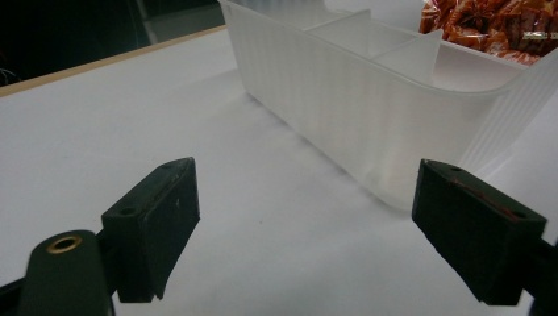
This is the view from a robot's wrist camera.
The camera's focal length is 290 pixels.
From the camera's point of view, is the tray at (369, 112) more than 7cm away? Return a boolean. true
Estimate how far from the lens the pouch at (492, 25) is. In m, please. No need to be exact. 0.33m
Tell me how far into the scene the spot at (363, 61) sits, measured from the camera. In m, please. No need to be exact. 0.14m
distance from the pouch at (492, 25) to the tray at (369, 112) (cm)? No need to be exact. 29cm
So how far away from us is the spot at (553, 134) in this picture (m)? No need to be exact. 0.23m
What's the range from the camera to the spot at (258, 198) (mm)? 202mm
